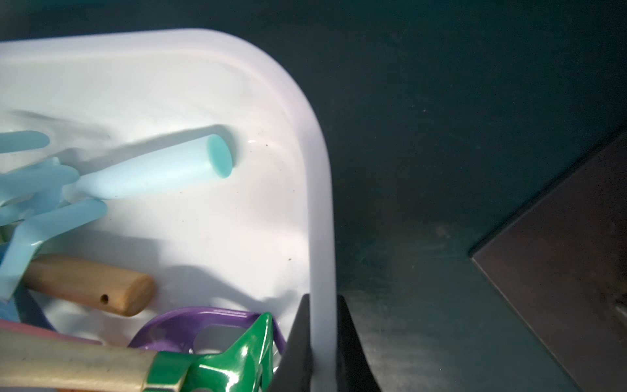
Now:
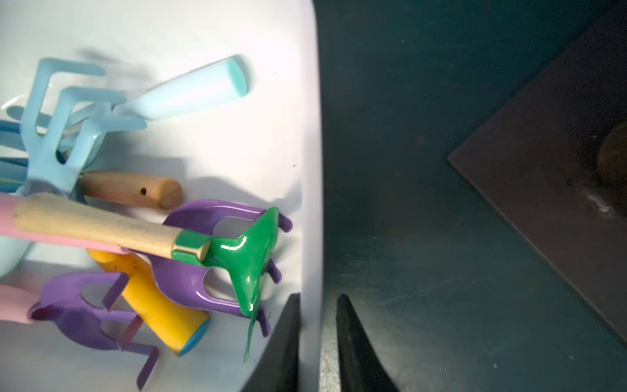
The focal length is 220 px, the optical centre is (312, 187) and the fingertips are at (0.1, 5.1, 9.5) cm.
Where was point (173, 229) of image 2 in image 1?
[143, 356]
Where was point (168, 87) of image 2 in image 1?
[133, 162]
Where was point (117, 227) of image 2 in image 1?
[69, 370]
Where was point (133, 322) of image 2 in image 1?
out of view
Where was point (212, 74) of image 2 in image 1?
[189, 154]
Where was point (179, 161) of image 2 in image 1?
[151, 244]
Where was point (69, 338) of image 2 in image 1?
out of view
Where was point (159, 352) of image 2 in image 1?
out of view
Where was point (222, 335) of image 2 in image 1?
out of view
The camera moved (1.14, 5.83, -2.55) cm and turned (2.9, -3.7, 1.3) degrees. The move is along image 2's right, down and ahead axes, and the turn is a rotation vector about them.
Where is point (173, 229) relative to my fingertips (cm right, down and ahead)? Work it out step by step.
Same point in image 1: (143, 356)
Lens distortion: small
With the camera's turn undone = (143, 356) rotated by (-2.9, 3.7, -1.3) degrees = (162, 370)
Parallax in y = 370 - 229 = 141 px
Pixels from centre = 370 - 187 = 183 px
Depth = (focal length * move down - pixels from centre * move ahead) / parallax = (220 * 5.83 - 183 * (-2.55)) / 141 = (1282.6 - (-466.65)) / 141 = 1749.25 / 141 = 12.4 cm
Right of the camera ≈ -7.9 cm
Down from the camera ≈ 2.2 cm
From the fingertips = (right, down, depth) - fingertips = (-7.9, 2.2, 12.4) - (0.1, 5.1, 9.5) = (-8.0, -2.9, 2.9) cm
Between the fingers? no
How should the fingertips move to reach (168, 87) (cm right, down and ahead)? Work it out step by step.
Same point in image 1: (133, 162)
Lens distortion: small
With the camera's turn undone = (133, 162) rotated by (-2.9, 3.7, -1.3) degrees = (156, 178)
Parallax in y = 178 - 87 = 91 px
Pixels from centre = 178 - 187 = -9 px
Depth = (focal length * move down - pixels from centre * move ahead) / parallax = (220 * 5.83 - (-9) * (-2.55)) / 91 = (1282.6 - 22.95) / 91 = 1259.65 / 91 = 13.8 cm
Right of the camera ≈ -9.1 cm
Down from the camera ≈ -5.9 cm
From the fingertips = (right, down, depth) - fingertips = (-9.1, -5.9, 13.8) - (0.1, 5.1, 9.5) = (-9.2, -11.0, 4.3) cm
Between the fingers? no
